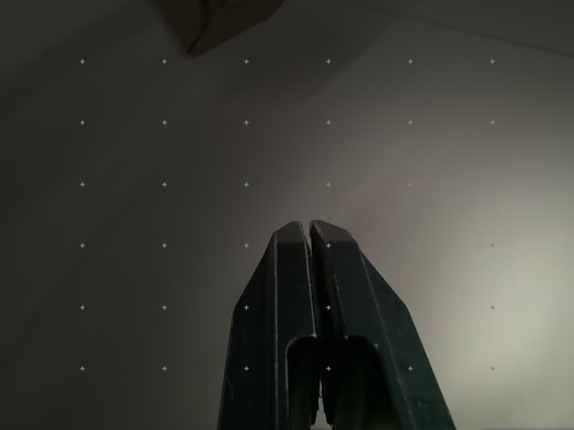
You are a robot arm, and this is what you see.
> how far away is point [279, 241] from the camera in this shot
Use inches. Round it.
Roughly 3 inches
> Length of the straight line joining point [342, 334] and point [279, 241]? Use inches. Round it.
Roughly 1 inch
